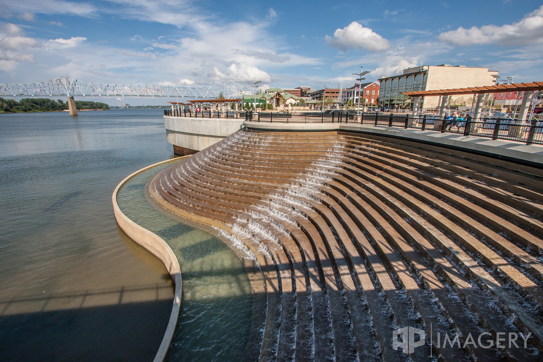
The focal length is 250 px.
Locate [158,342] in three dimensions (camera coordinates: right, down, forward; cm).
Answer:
(-292, 418, 638)

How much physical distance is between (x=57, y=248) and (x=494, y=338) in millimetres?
14714

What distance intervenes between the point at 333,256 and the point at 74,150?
41.5 m

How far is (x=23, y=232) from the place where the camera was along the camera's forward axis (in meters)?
12.4

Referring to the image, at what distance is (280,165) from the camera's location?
1441 cm

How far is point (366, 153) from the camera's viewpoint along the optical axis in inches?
527

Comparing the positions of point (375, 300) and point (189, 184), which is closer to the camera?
point (375, 300)

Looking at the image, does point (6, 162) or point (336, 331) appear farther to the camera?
point (6, 162)

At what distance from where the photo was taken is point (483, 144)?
342 inches

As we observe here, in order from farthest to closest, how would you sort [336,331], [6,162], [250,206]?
1. [6,162]
2. [250,206]
3. [336,331]

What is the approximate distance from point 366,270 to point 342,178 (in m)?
6.41

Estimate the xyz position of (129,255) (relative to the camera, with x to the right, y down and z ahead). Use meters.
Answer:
(-5.88, 3.08, 10.24)

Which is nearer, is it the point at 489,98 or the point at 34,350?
the point at 34,350

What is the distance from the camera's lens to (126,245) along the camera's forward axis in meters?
11.0

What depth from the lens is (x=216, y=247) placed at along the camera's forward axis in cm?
998

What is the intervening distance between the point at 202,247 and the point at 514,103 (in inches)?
1437

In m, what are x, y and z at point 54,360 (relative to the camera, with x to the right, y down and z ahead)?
(-5.36, 4.43, 6.10)

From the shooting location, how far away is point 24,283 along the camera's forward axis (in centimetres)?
878

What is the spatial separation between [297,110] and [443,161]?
39.9 metres

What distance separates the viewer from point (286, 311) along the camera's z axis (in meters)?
6.18

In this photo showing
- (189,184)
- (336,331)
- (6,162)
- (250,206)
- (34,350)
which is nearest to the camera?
(336,331)

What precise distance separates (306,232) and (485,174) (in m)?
6.13

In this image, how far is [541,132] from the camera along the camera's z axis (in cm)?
834
